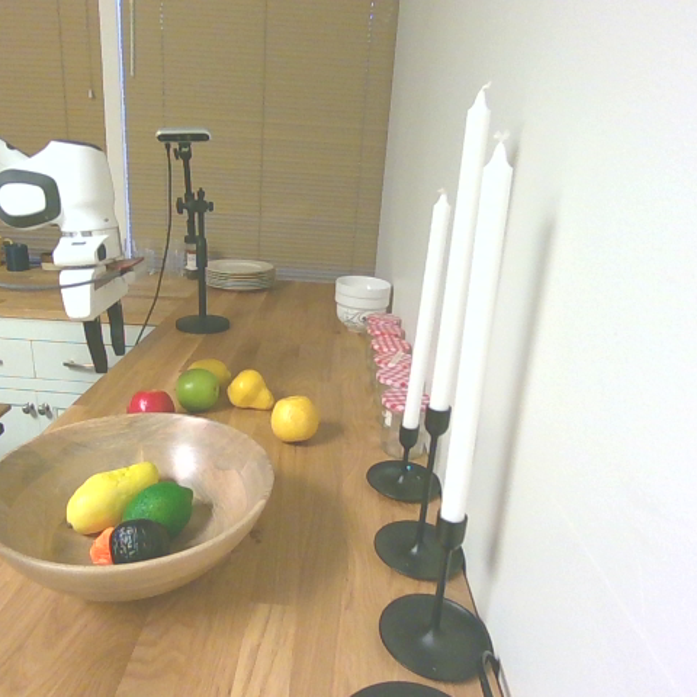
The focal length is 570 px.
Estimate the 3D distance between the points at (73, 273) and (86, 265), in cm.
2.2
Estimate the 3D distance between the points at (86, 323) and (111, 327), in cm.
10.9
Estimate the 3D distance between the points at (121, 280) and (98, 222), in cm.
13.4
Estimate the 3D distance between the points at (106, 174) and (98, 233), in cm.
8.6
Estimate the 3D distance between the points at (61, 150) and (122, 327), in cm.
29.7
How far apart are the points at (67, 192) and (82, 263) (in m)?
0.108
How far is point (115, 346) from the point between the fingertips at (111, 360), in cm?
4.2
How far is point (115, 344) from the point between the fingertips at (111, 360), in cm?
4.3
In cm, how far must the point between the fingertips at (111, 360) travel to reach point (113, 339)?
4.8
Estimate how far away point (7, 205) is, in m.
0.813
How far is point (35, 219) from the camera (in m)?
0.825
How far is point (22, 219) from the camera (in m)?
0.822
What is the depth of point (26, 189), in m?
0.803
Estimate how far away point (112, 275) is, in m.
0.917
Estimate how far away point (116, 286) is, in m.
0.927
